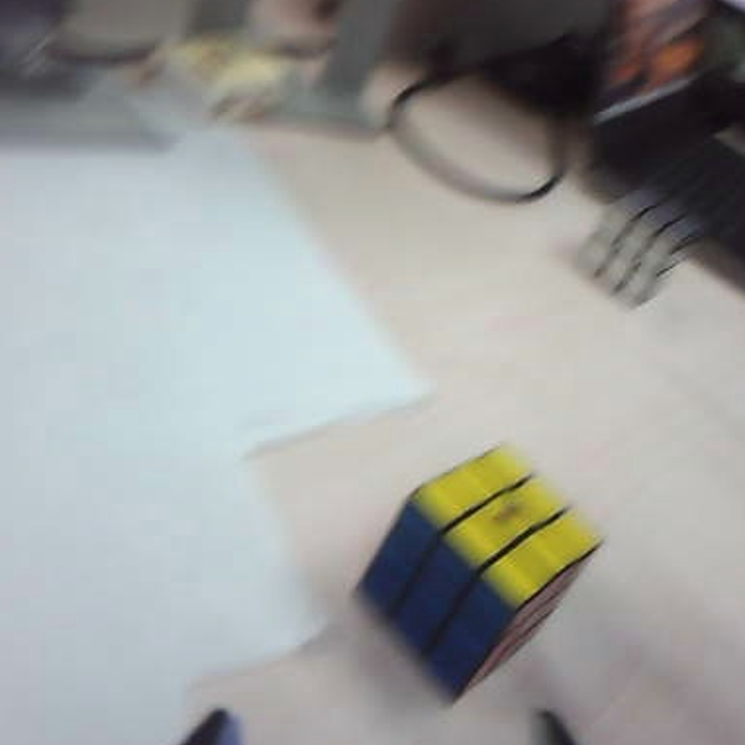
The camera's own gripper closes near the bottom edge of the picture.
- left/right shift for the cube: 12 millimetres right
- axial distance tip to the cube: 177 millimetres
